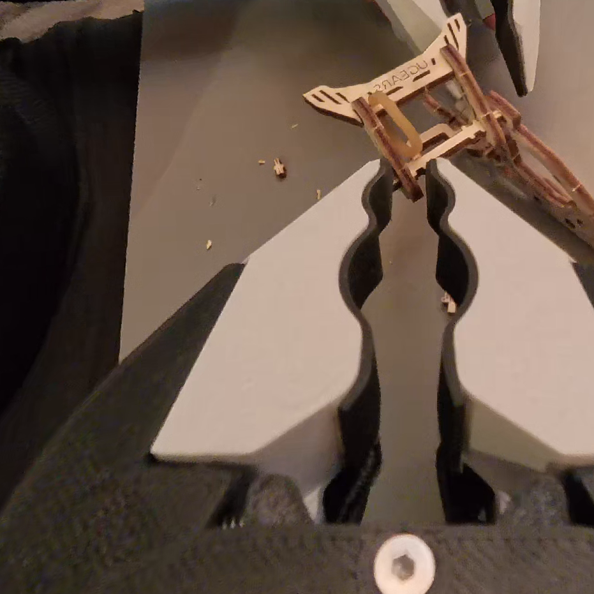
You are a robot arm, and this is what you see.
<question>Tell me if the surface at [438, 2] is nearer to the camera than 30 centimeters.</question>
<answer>Yes</answer>
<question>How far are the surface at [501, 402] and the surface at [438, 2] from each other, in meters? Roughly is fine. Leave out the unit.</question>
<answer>0.15</answer>
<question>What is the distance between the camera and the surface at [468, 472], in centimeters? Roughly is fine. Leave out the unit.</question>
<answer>16</answer>
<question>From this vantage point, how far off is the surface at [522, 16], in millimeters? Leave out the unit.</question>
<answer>161</answer>
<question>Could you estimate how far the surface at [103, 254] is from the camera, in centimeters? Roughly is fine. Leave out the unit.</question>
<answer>29</answer>
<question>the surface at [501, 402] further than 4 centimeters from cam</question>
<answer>Yes</answer>
